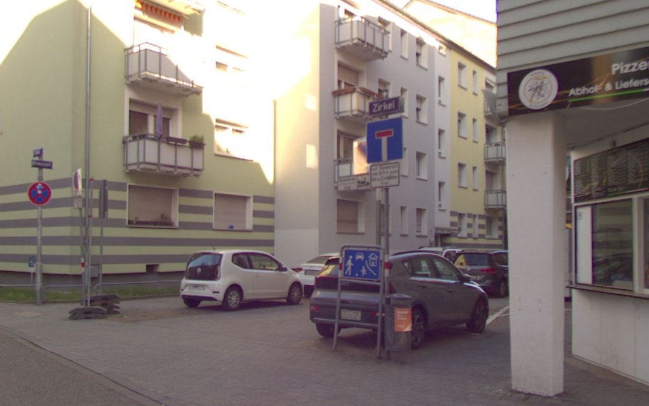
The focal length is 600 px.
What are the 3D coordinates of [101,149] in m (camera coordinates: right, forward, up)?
(-6.90, 18.04, 1.62)

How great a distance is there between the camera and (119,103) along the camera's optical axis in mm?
18706

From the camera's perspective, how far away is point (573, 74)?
6.16 meters

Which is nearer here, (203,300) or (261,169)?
(203,300)

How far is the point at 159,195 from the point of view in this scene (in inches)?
797

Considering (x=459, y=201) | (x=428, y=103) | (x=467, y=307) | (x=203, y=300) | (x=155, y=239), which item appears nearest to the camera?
(x=467, y=307)

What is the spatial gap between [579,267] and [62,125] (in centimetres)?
1618

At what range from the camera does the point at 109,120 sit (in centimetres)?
1832

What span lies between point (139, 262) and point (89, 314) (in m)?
6.83

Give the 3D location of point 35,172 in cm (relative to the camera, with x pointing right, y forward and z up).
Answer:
(-915, 1830, 94)

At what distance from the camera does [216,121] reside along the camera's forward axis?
22.6 m

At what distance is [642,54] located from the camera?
5.83m

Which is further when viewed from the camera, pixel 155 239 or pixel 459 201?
pixel 459 201

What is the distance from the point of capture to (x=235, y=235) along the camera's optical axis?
22765mm

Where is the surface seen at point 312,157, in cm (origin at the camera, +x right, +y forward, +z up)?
(-55, 2374, 171)

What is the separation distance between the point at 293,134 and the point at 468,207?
14789mm

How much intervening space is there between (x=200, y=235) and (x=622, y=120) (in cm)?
1598

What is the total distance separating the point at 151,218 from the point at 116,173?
212cm

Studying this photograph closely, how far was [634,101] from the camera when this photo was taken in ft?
21.1

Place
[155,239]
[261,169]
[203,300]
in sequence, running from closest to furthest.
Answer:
[203,300]
[155,239]
[261,169]

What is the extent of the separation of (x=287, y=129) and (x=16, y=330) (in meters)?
15.5

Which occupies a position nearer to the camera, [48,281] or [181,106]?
[48,281]

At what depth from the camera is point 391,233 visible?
2803 centimetres
